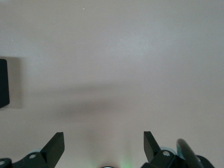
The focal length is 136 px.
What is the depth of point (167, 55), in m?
0.610
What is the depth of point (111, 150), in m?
0.704
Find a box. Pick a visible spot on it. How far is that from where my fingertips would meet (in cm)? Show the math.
Where the fingertips would meet: pixel (103, 133), depth ≈ 16.4 cm
Box: pixel (3, 82), depth ≈ 61.9 cm
Ahead = object depth − fingertip depth = 61.9 − 16.4 = 45.5 cm
Right of the fingertips ≈ -49.5 cm
Down from the fingertips ≈ -7.0 cm
Straight-line distance = √(ahead² + right² + down²) = √(45.5² + (-49.5)² + (-7.0)²) = 67.6 cm
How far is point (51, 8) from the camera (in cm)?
59.7
